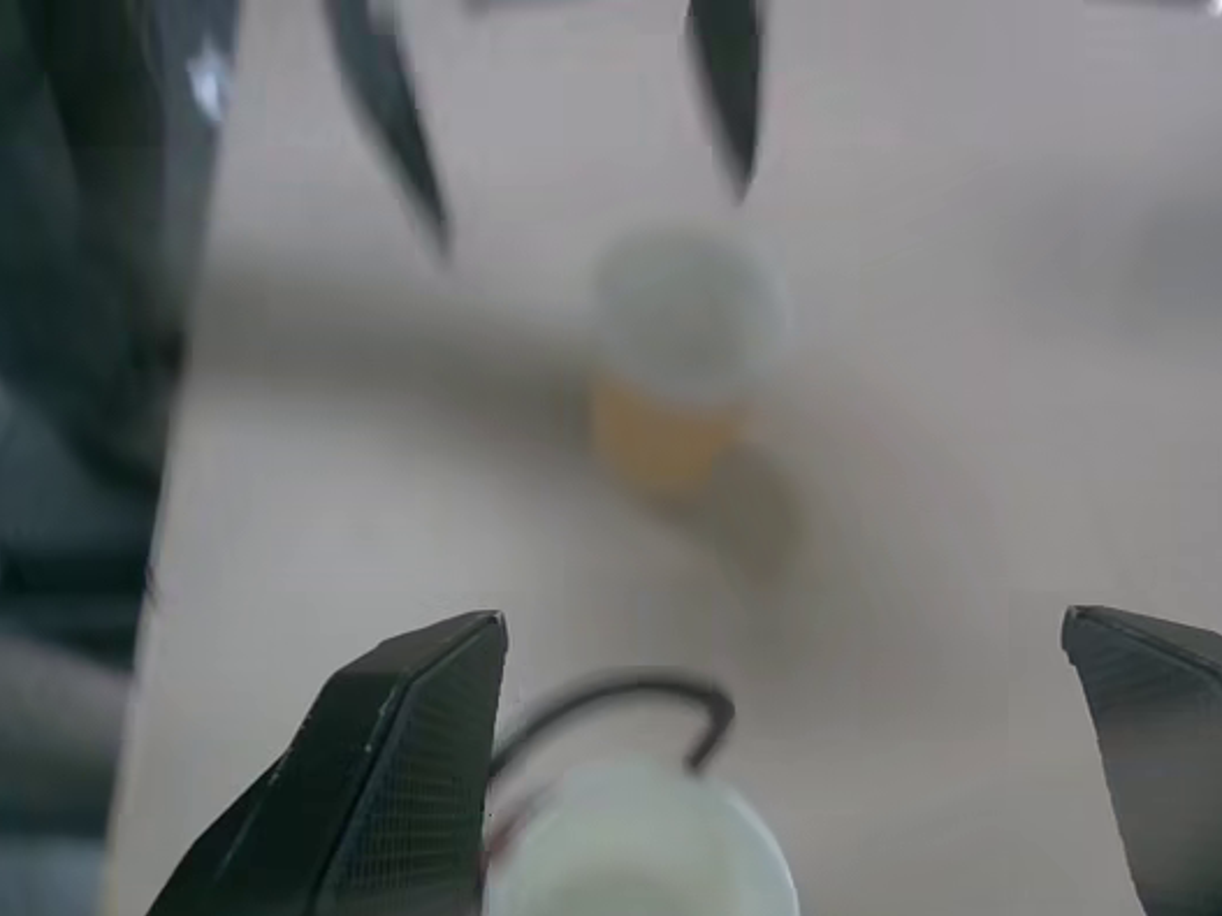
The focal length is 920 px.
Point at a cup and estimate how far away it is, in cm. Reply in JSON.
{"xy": [694, 311], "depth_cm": 33.1}
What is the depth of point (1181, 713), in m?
0.079
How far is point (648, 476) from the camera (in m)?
0.370
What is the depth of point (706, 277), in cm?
33.6
